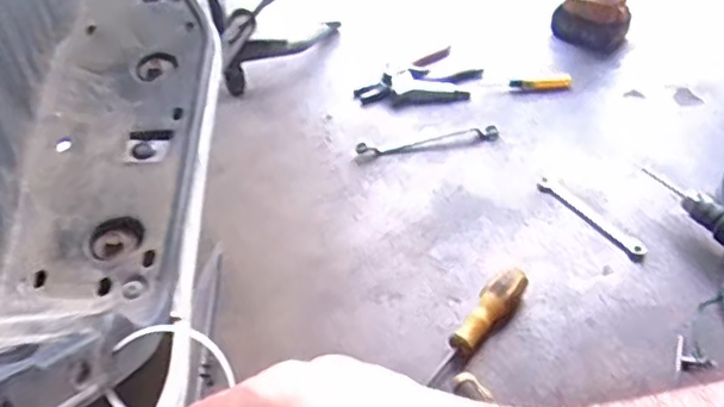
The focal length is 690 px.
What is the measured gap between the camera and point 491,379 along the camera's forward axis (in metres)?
0.646

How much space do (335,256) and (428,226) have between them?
4.72 inches

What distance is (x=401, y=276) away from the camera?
2.506 feet

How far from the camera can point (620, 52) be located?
3.616 feet

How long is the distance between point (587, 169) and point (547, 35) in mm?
398

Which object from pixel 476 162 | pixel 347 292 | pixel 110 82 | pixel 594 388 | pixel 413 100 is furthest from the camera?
pixel 413 100

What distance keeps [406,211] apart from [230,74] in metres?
0.391

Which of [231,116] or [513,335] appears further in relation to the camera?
[231,116]

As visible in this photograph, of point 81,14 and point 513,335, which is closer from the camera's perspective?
point 81,14

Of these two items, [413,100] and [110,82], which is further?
[413,100]

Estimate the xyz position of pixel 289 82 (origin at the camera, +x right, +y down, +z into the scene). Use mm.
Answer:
(-115, -193, 1098)

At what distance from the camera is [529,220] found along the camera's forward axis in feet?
2.699

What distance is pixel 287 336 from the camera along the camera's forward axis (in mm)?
698

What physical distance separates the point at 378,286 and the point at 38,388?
0.540 meters

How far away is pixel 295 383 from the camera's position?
189 millimetres

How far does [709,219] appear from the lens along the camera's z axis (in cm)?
76.6

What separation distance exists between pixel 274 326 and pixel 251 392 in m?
0.527

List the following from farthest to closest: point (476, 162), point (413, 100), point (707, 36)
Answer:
point (707, 36) > point (413, 100) > point (476, 162)

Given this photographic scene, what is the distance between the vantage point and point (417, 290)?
29.35 inches

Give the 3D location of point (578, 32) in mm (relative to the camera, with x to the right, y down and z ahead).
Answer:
(358, -283, 1140)

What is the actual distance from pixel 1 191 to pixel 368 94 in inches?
27.37

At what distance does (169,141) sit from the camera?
0.464m

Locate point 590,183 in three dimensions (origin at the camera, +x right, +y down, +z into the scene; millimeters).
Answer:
(286, -25, 863)
